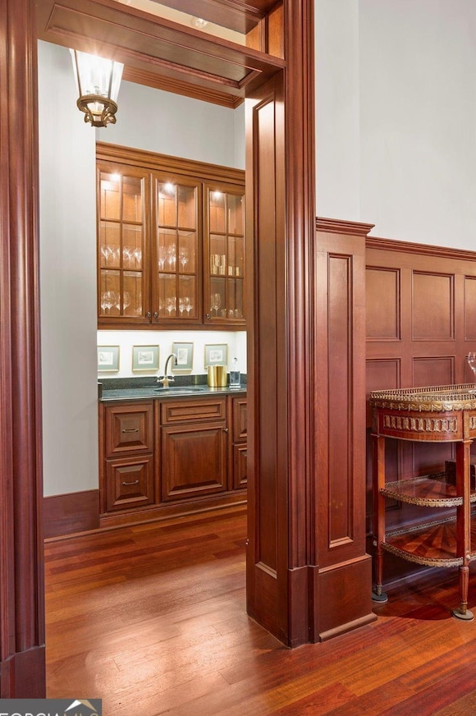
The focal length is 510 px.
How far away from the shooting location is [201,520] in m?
3.81

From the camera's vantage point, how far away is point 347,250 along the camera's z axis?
7.66ft

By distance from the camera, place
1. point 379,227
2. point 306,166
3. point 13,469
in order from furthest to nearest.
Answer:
point 379,227
point 306,166
point 13,469

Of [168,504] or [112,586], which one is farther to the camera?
[168,504]

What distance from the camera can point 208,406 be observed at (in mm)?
4045

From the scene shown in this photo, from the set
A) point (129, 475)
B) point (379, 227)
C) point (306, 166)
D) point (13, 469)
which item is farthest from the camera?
point (129, 475)

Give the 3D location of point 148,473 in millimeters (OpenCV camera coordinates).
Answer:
(-660, 854, 3815)

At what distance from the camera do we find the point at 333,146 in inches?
89.5

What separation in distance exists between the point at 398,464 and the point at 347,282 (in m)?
1.17

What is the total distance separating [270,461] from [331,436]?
0.99ft

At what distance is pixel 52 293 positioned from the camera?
11.4 feet

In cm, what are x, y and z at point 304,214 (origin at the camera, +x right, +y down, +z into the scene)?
(29, -62, 218)

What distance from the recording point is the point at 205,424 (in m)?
4.03

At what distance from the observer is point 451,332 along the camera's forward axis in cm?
315

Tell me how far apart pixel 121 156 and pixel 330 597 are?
11.2 ft

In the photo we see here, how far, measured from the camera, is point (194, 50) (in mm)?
1954

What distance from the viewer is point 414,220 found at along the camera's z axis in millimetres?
2905

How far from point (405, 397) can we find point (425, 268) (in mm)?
864

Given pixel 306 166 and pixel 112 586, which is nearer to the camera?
pixel 306 166

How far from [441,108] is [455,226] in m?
0.71

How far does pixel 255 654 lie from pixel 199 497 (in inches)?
75.6

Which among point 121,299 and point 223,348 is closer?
point 121,299

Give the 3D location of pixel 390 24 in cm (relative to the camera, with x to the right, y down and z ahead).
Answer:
(85, -185, 276)
